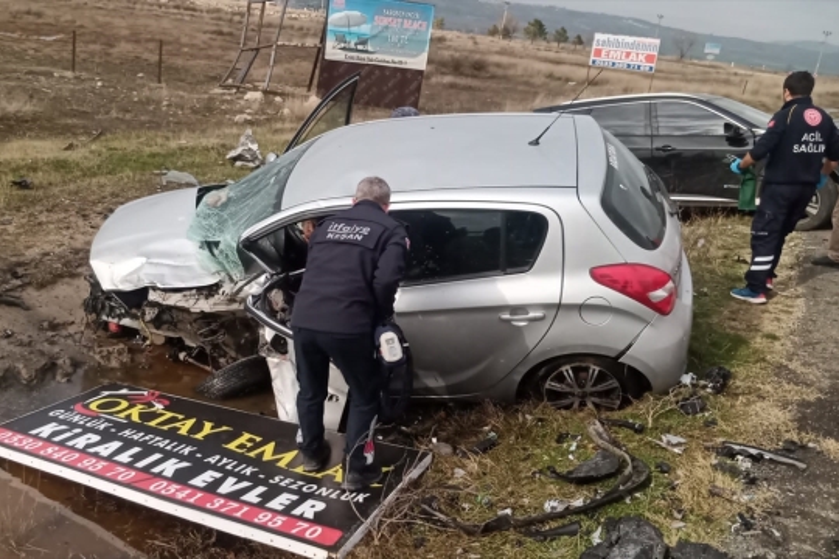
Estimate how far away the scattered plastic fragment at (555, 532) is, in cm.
376.4
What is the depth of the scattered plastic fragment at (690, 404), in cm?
465.2
